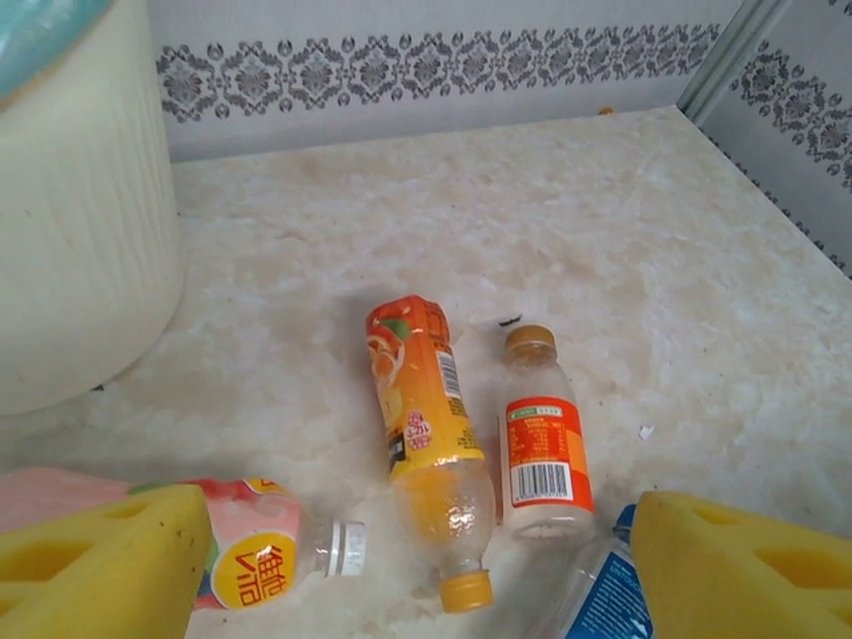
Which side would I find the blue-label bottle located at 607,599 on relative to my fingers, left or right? right
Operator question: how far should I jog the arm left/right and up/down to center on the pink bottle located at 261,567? left 8.1 cm; down 15.7 cm
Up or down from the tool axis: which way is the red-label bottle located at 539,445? down
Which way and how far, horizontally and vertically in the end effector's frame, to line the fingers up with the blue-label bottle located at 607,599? right 10.6 cm; down 19.6 cm
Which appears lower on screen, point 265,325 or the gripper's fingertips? the gripper's fingertips
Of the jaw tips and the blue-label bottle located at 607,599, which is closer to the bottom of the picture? the blue-label bottle located at 607,599
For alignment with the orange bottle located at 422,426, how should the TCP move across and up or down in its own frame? right 0.1 cm; down 12.9 cm
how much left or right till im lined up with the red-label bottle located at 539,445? right 7.7 cm
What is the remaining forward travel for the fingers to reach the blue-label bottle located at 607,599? 12.6 cm
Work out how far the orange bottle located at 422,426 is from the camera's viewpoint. 32.7 cm
